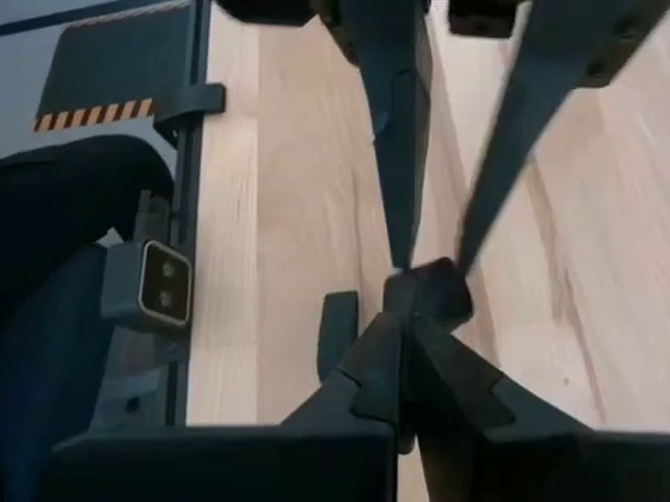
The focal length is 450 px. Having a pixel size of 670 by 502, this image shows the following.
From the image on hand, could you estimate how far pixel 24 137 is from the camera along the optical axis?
1.565 m

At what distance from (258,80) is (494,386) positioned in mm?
338

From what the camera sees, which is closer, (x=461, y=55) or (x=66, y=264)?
(x=461, y=55)

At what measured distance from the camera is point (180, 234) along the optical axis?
0.320m

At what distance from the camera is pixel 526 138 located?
108mm

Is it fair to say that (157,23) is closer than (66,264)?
No

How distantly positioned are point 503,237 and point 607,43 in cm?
16.9

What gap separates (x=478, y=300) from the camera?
0.256m

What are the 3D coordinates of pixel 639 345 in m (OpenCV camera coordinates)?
(0.162, 0.050, 0.228)

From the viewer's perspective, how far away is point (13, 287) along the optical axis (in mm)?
679

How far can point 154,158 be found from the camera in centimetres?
82.9

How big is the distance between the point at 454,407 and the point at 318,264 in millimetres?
223

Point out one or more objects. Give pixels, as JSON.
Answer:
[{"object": "black rubber band", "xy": [423, 290]}]

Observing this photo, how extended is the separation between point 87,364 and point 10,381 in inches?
3.54

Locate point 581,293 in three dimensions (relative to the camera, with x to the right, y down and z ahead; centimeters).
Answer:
(13.9, 2.4, 24.5)

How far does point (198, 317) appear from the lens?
0.294 meters

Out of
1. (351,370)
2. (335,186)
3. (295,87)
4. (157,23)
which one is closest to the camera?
(351,370)

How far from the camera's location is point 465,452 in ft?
0.210
